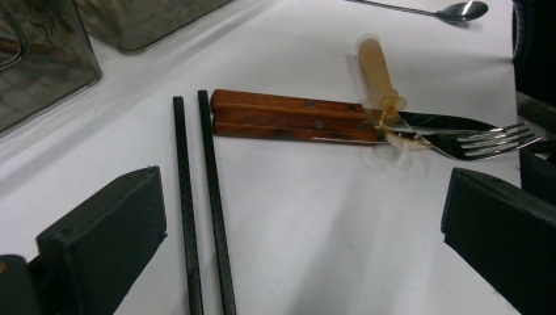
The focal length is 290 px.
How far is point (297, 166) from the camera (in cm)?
16.3
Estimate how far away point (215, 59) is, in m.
0.211
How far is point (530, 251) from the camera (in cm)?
6.0
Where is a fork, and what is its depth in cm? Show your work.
Pixel: (468, 146)
Endpoints: (436, 148), (539, 136)
Size in pixels = sqrt((539 - 436)^2 + (148 - 136)^2) = 104 px
Physical size ≈ 6.9 cm
Depth = focal length * physical size / size in pixels = 290 * 6.9 / 104 = 19.2 cm
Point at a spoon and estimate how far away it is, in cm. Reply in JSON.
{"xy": [454, 15], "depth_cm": 31.1}
